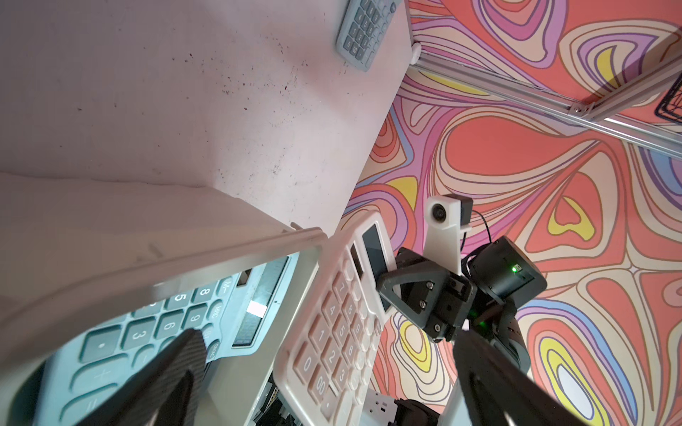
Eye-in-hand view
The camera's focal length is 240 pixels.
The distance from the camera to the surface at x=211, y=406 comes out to 30.0 cm.
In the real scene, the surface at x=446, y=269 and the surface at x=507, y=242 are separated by 10.3 cm, point to point.
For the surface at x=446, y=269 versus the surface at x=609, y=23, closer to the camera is the surface at x=446, y=269.
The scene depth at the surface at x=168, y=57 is 18.3 cm.
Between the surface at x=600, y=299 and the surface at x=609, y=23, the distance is 55.0 cm.
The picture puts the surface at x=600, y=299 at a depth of 56.8 cm.
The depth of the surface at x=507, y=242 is 30.7 cm.
